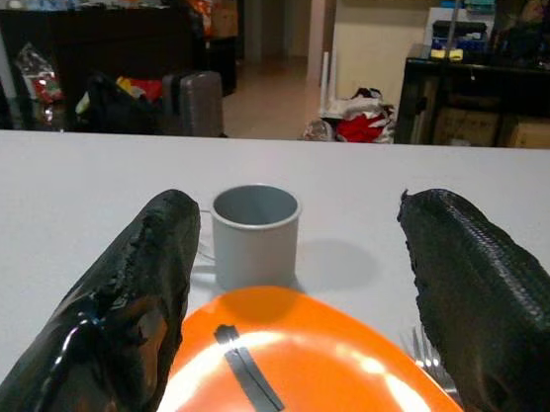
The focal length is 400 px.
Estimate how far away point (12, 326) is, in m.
0.323
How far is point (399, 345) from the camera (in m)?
0.308
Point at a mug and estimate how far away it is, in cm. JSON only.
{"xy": [254, 233], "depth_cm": 32.7}
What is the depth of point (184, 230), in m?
0.085
